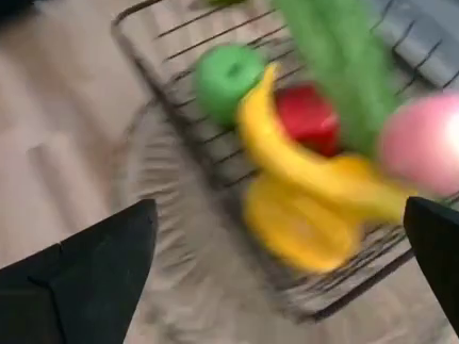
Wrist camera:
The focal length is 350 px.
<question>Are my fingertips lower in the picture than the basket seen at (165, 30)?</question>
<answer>yes</answer>
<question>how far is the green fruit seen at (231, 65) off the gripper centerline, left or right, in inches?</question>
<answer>left by 1.3</answer>
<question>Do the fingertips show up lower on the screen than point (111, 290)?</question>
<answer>no</answer>
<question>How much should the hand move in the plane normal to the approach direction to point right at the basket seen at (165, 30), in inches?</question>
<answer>left by 5.1 and up by 1.8</answer>
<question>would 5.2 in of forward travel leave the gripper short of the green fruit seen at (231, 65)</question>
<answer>yes</answer>
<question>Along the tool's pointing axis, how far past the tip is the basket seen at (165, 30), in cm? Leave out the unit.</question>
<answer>38.8</answer>
